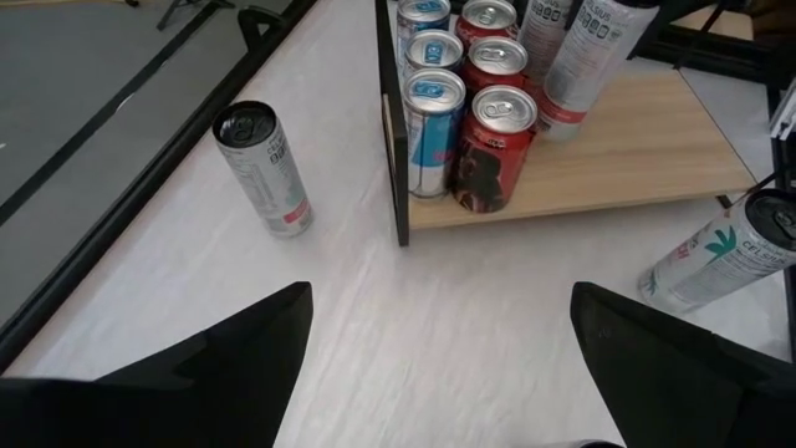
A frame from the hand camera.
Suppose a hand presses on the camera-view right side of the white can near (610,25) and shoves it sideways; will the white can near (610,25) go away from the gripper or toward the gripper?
toward the gripper
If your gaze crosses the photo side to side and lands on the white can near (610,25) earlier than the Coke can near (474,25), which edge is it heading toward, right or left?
left
